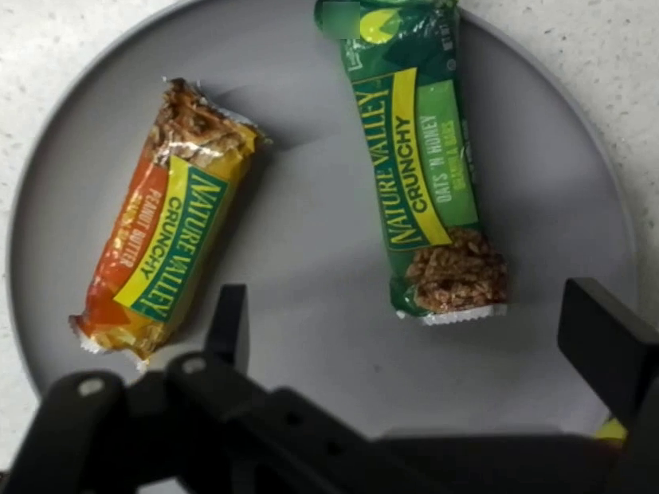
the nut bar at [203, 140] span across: 1.5 in.
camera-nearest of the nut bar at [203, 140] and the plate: The nut bar.
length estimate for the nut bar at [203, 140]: 4.5 in.
